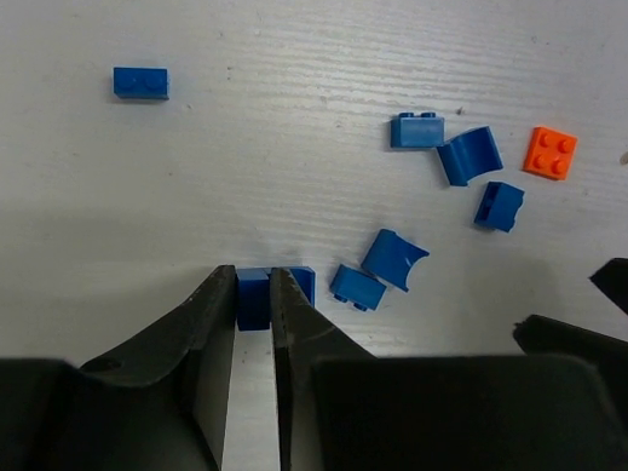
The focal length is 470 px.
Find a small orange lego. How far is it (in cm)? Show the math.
Position in the image: (551, 147)
Edges: (543, 175), (557, 131)
Apparent size = sqrt((557 - 543)**2 + (175 - 131)**2) = 46 px
Real size ~ 1.6 cm
Depth = focal length * real size / apparent size = 470 * 1.6 / 46 = 16.3 cm
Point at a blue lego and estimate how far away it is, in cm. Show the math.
Position in the image: (467, 155)
Edges: (445, 167), (496, 147)
Apparent size = sqrt((496 - 445)**2 + (167 - 147)**2) = 55 px
Real size ~ 1.8 cm
Depth = focal length * real size / apparent size = 470 * 1.8 / 55 = 15.4 cm
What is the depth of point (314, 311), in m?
0.105
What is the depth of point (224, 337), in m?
0.113
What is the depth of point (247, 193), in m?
0.157
